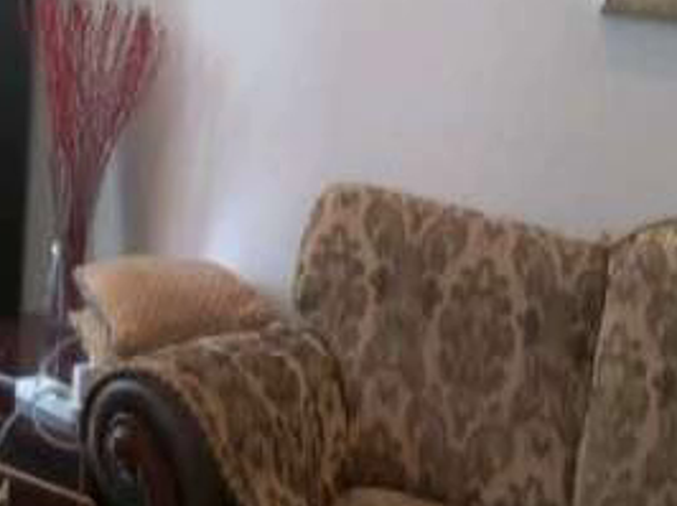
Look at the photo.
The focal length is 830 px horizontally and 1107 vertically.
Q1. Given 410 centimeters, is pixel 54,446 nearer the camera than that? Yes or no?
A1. yes

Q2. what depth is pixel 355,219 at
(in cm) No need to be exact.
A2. 207 centimeters

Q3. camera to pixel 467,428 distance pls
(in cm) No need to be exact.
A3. 189 centimeters

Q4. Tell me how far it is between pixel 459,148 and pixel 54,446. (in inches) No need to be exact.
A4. 47 inches

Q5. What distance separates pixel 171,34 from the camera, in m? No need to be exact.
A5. 2.62 meters

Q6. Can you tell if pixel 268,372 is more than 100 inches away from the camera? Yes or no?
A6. no

